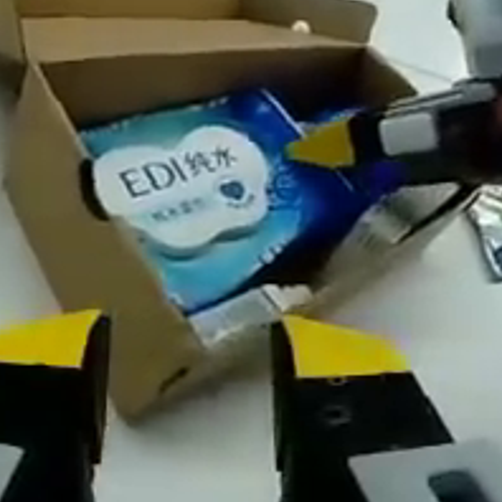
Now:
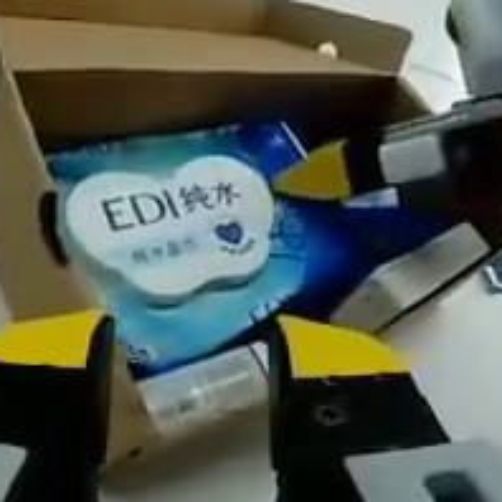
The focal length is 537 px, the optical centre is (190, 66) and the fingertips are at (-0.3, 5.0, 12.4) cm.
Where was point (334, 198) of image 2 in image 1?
[339, 166]
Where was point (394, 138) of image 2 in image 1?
[392, 114]
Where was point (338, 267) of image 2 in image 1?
[329, 213]
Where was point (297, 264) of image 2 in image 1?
[293, 213]
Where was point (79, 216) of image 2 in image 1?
[103, 185]
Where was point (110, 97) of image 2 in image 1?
[122, 81]
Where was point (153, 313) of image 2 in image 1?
[173, 264]
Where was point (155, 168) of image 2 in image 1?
[163, 140]
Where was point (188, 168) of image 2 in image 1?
[190, 138]
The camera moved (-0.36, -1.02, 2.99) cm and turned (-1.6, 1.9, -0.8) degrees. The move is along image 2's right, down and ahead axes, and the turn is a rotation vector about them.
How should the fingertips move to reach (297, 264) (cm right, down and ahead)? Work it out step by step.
Match in image 1: (293, 213)
Lens distortion: too large to triangulate
Depth by eye ~ 25.6 cm
Right of the camera ~ 5.5 cm
Down from the camera ~ 10.1 cm
From the fingertips = (right, down, depth) - fingertips = (5.5, 10.1, 25.6) - (-0.3, 5.0, 12.4) = (5.8, 5.1, 13.2) cm
Between the fingers? no
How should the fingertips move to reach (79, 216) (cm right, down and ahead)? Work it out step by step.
Match in image 1: (103, 185)
Lens distortion: too large to triangulate
Depth by eye ~ 22.9 cm
Right of the camera ~ -4.9 cm
Down from the camera ~ 6.7 cm
From the fingertips = (right, down, depth) - fingertips = (-4.9, 6.7, 22.9) - (-0.3, 5.0, 12.4) = (-4.6, 1.7, 10.5) cm
Between the fingers? no
